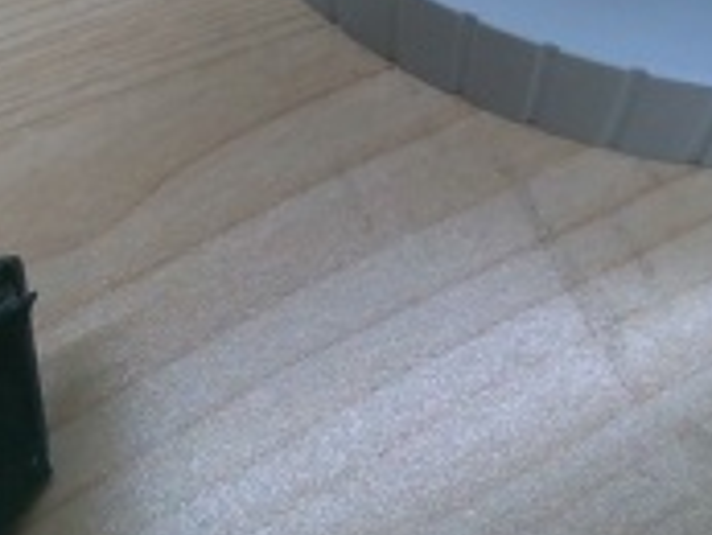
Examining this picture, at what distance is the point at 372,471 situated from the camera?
12.5 centimetres

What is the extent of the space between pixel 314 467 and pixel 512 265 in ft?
0.141

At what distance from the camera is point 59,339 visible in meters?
0.134

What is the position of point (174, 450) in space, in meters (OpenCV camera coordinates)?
(-0.025, 0.026, 0.126)

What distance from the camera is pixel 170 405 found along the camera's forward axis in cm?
12.9

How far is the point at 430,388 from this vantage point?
0.425ft

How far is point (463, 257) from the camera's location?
13.8 centimetres

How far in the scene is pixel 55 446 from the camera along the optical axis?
0.127m

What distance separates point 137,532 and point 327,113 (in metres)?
0.072

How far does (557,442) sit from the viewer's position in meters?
0.126

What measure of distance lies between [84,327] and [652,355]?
0.085m

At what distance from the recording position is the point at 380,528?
0.398 ft

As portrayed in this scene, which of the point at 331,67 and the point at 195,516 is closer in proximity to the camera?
the point at 195,516

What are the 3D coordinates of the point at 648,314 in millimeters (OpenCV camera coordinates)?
(44, 7, 134)

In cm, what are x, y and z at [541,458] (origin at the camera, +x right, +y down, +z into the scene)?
(2.6, 2.7, 12.5)

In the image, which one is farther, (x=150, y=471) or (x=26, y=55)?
(x=26, y=55)

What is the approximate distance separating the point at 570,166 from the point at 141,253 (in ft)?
0.230

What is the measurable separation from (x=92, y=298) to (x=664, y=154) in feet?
0.307

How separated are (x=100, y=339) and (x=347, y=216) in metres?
0.042

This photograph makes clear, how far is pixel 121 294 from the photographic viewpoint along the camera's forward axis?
5.36 inches

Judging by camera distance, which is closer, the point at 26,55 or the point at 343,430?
the point at 343,430
